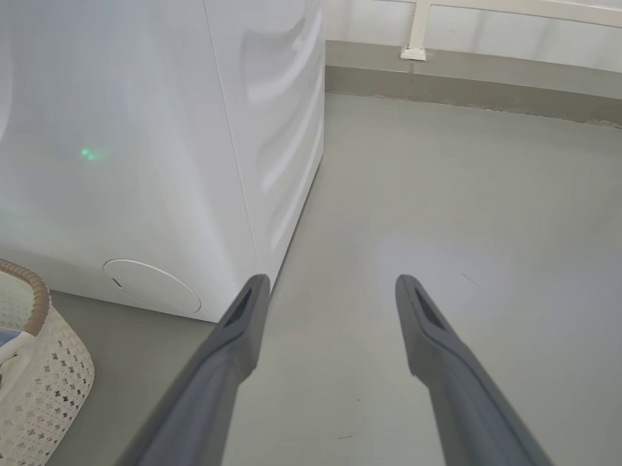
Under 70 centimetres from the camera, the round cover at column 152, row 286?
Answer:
yes
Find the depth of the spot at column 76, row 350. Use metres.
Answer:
approximately 0.311 metres
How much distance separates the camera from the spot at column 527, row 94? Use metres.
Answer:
approximately 0.737 metres
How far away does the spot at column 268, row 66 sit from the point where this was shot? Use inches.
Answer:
approximately 11.0 inches
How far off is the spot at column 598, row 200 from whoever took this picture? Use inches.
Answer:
approximately 21.2 inches
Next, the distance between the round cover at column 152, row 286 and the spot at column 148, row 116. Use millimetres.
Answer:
approximately 211 millimetres
